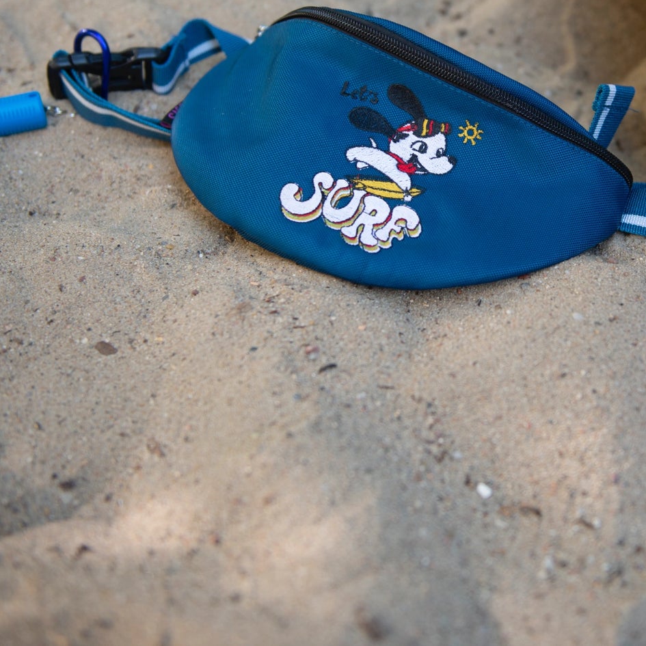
Input: Can you estimate how wide the black plastic buckle actually is, in m?
Output: Approximately 0.034 m.
Input: Which is bigger in real life, the black plastic buckle or the black zipper?
Output: The black zipper.
Input: In this picture, how far from the camera is the blue fanny pack, in m?
Output: Approximately 0.475 m.
Input: What depth does the camera see the black zipper at, in m?
Output: Approximately 0.480 m.
